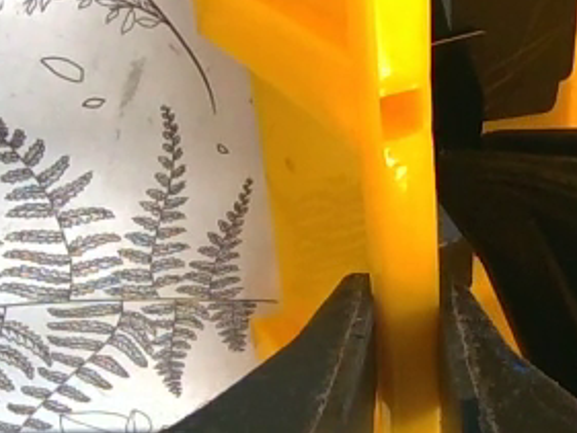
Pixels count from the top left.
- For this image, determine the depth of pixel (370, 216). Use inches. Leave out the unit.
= 4.7
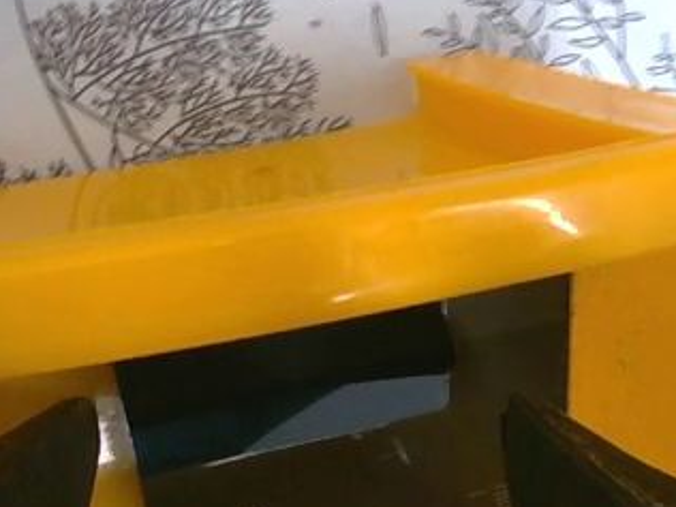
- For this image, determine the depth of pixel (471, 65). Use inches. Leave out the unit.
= 5.6
